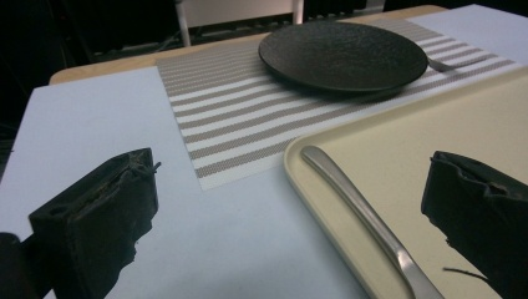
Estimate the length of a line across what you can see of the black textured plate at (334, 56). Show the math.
Real span ~ 20.2 cm
Opposite edges: (259, 51), (427, 62)
Span in the image = sqrt((427 - 259)**2 + (62 - 51)**2) = 168 px
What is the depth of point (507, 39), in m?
0.43
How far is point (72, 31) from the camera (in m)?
1.22
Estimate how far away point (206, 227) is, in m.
0.19
